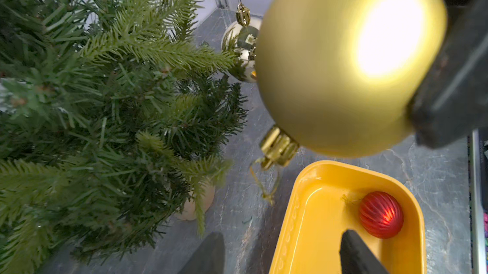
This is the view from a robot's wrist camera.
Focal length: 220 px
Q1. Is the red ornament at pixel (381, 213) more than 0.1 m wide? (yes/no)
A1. no

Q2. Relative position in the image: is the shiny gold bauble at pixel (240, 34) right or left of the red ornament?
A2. left

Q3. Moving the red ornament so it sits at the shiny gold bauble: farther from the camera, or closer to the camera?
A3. closer

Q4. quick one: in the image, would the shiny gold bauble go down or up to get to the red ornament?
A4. down

